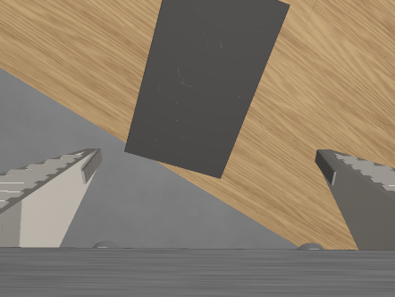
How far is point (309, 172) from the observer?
392 millimetres

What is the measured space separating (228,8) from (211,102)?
0.334 feet

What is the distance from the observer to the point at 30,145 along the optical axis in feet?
1.256

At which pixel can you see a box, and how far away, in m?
[202,70], 0.299 m

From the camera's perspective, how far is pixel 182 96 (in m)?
0.313

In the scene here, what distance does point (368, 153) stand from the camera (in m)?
0.377

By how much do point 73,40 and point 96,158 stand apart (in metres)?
0.280

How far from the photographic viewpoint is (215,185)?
15.92 inches

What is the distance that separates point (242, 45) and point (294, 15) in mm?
78

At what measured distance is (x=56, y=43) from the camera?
323mm

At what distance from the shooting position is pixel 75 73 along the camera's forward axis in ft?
1.108

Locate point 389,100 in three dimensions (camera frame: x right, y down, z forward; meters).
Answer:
(0.249, -0.062, 0.344)

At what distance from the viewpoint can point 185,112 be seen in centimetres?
32.1

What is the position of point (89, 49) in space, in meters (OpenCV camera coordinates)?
(-0.129, -0.119, 0.325)
